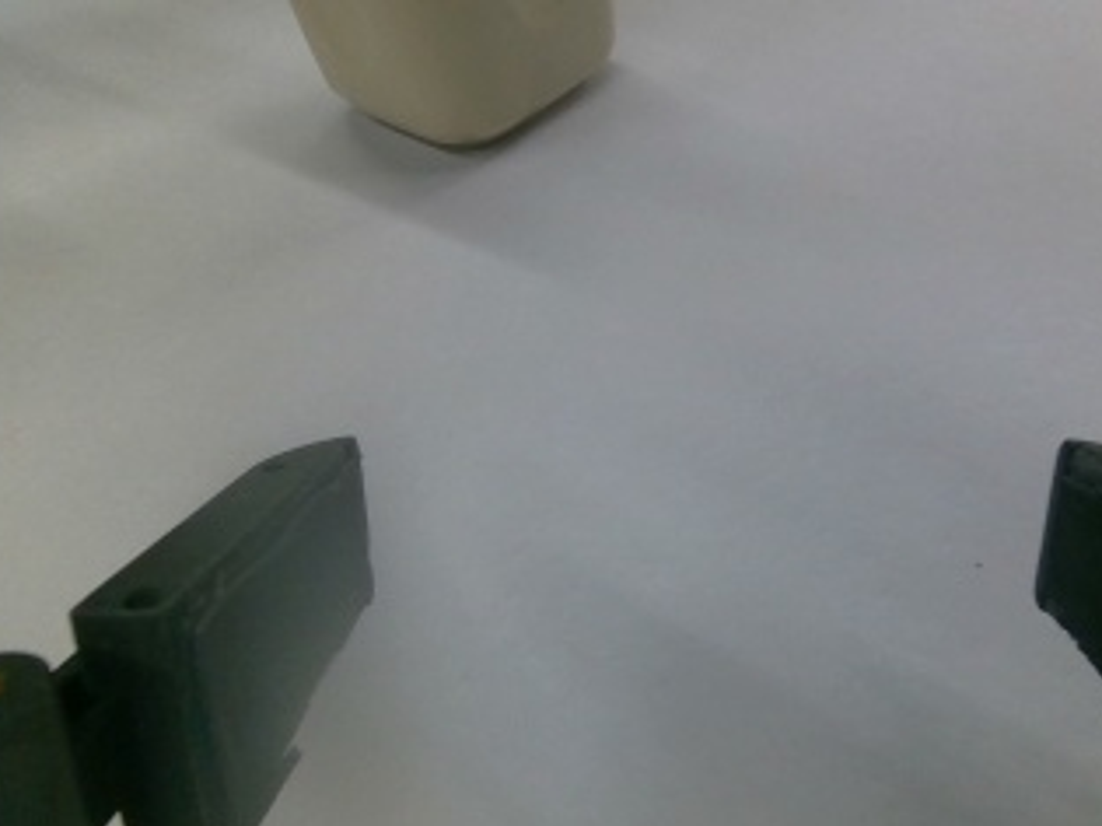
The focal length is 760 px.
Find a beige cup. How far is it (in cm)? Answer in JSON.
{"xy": [449, 64], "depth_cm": 21.0}
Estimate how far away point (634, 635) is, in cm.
13.4
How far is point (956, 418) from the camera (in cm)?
15.7
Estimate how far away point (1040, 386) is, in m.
0.160
